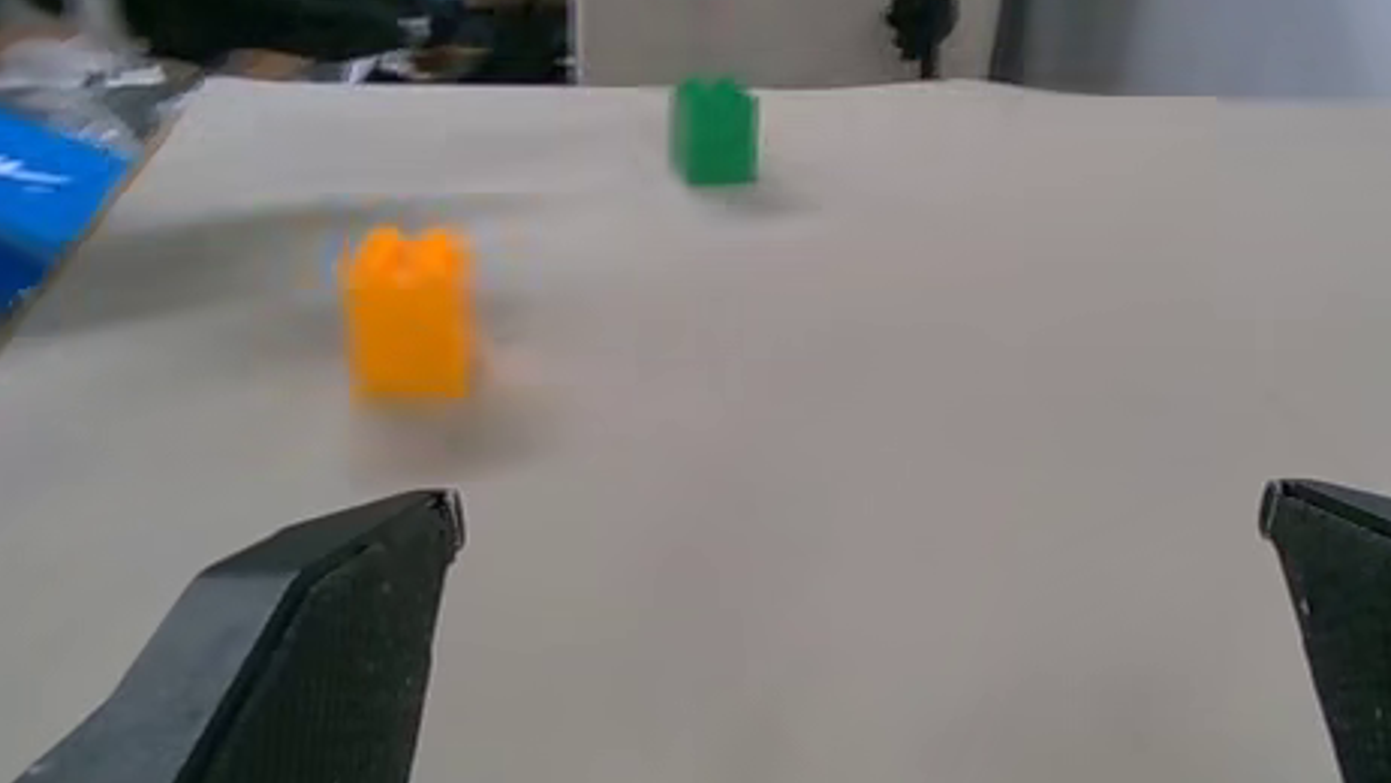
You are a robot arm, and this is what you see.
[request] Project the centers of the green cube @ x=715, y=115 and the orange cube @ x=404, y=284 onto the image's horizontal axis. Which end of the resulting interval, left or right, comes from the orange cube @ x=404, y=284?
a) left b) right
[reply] a
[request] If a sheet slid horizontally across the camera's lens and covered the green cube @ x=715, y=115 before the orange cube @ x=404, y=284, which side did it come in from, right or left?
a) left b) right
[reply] b
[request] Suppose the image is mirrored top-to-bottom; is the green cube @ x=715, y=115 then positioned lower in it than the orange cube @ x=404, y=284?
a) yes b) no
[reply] a
